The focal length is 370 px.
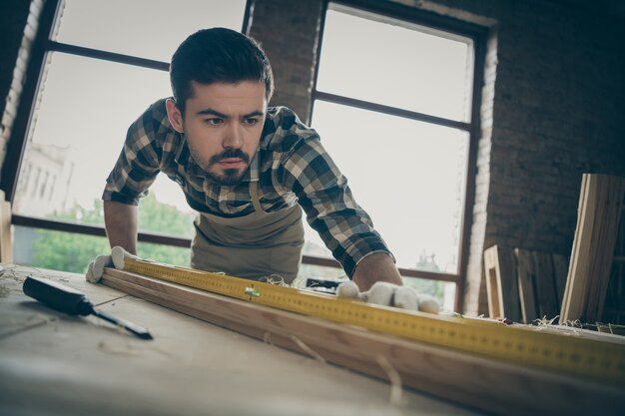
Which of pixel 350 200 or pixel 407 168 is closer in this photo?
pixel 350 200

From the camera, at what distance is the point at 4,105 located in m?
3.05

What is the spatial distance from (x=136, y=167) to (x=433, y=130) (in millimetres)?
3059

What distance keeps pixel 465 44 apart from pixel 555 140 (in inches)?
56.3

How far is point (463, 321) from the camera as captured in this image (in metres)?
0.62

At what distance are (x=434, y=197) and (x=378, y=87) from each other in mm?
1295

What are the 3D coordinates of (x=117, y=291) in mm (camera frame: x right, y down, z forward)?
(-663, 285, 1253)

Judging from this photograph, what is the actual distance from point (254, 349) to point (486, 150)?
371cm

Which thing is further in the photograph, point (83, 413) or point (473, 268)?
point (473, 268)

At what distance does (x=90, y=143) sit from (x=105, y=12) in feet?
4.13

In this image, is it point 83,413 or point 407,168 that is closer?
point 83,413

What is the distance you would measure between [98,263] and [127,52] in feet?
8.86

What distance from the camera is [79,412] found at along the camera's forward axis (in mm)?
354

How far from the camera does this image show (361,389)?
52cm

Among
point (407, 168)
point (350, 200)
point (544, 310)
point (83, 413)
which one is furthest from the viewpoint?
point (407, 168)

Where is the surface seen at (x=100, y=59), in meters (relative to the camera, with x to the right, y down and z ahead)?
(-1.94, -1.36, 3.37)

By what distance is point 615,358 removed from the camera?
503 millimetres

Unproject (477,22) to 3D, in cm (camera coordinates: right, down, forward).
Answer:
(177, -199, 396)

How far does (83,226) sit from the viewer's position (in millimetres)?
3221

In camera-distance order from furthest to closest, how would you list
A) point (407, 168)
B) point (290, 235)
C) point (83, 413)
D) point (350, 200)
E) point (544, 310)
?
1. point (407, 168)
2. point (544, 310)
3. point (290, 235)
4. point (350, 200)
5. point (83, 413)

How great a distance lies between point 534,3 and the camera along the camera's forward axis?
3977mm

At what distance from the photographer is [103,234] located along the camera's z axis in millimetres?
3217

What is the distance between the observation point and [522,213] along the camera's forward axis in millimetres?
3658
